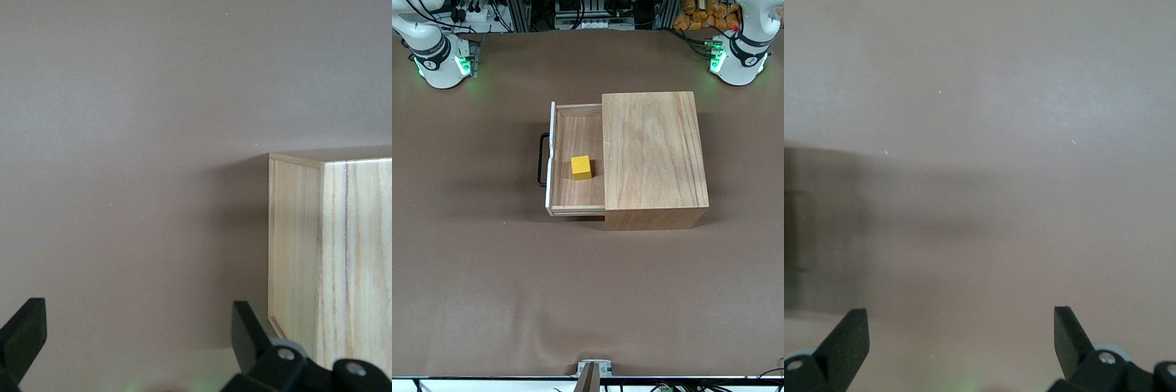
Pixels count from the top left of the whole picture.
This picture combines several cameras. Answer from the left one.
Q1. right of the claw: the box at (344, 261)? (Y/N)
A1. Y

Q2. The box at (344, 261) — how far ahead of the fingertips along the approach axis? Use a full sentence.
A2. The remaining forward travel before the fingers are even with the box at (344, 261) is 24.9 cm.

